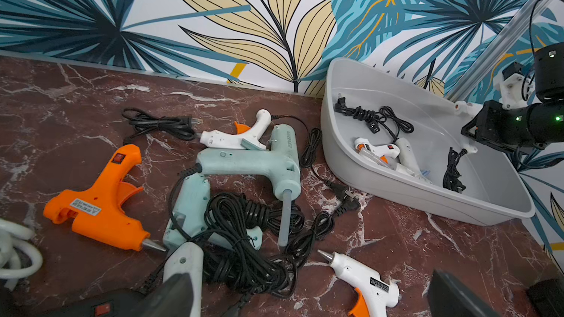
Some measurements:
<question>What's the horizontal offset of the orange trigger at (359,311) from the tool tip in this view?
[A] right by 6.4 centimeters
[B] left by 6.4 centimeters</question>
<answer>[A]</answer>
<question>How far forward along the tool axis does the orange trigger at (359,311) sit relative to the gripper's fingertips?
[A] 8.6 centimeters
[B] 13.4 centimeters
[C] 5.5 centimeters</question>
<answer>[B]</answer>
